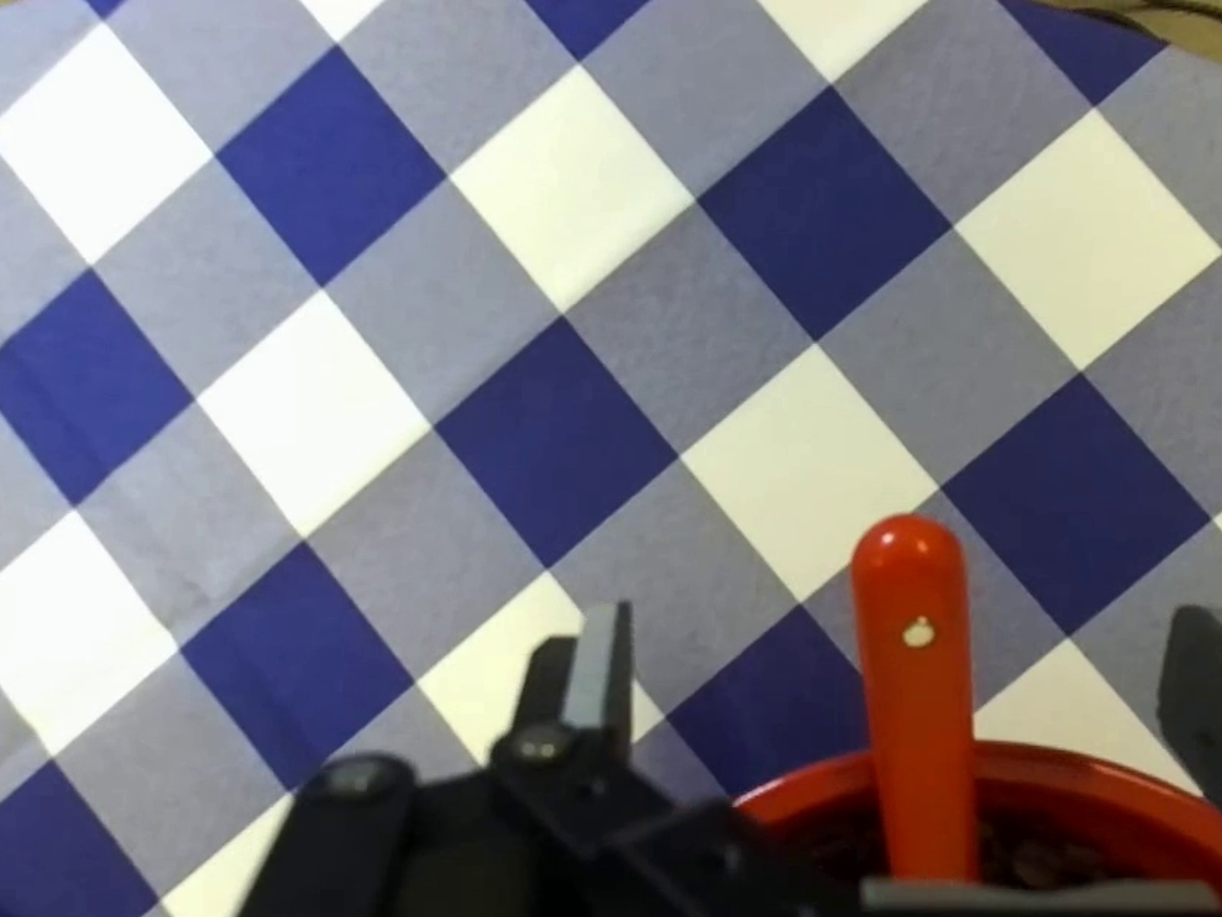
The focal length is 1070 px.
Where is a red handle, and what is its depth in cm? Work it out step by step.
Position in the image: (905, 565)
Opposite edges: (866, 704), (973, 695)
Span in the image = sqrt((973 - 866)^2 + (704 - 695)^2) = 107 px
Actual span: about 1.7 cm
Distance = focal length * actual span / span in the image = 1070 * 1.7 / 107 = 17.0 cm
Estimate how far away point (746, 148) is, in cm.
25.2
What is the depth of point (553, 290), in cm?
25.5
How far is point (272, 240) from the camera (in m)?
0.261
